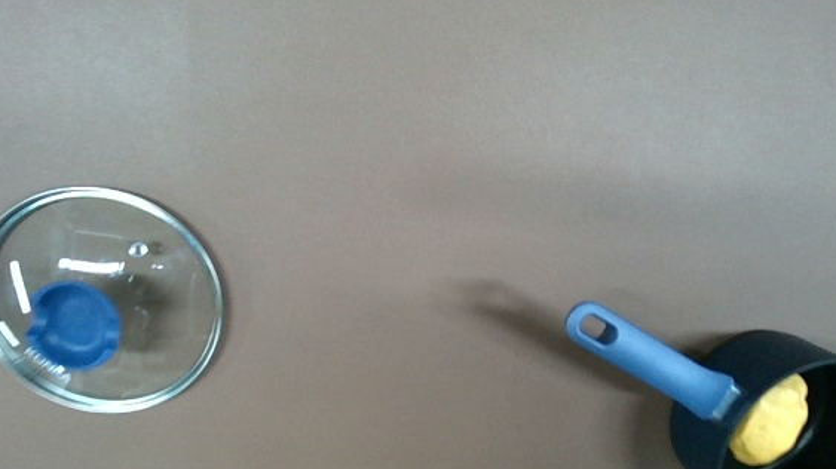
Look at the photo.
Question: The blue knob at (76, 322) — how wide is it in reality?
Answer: 55 mm

